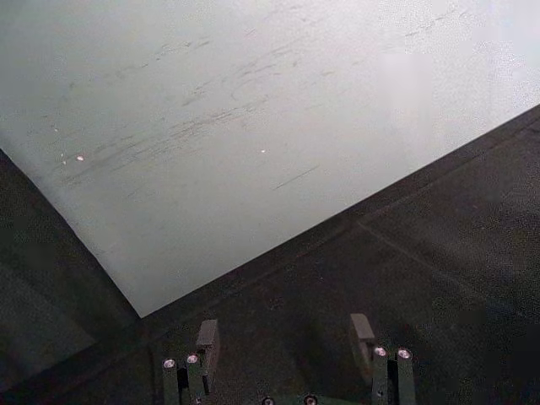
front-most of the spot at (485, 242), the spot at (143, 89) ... spot at (485, 242)
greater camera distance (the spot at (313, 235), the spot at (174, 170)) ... spot at (174, 170)
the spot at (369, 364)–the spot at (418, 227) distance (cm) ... 27
